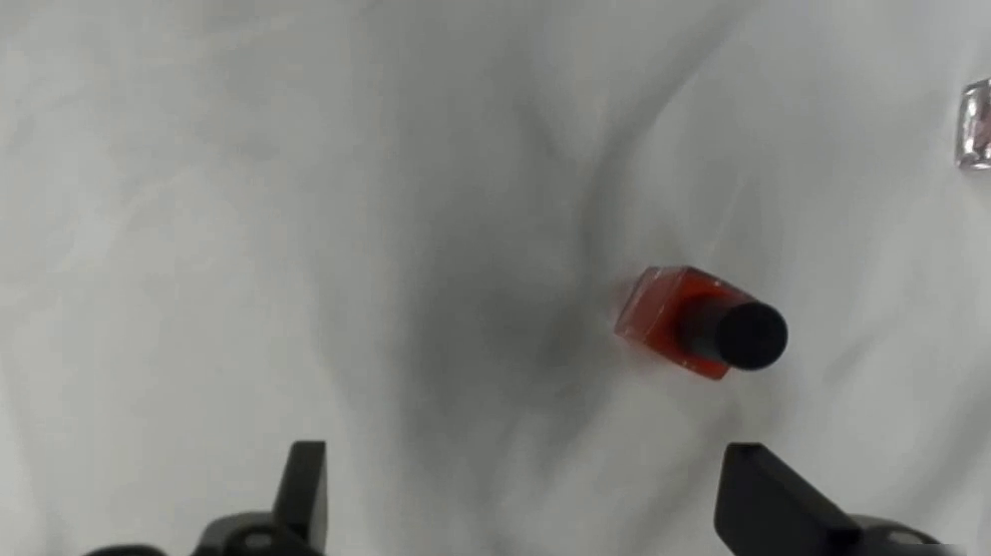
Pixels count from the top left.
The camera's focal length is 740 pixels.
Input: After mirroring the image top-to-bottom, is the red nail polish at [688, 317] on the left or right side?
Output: right
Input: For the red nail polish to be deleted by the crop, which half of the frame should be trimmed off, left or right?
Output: right
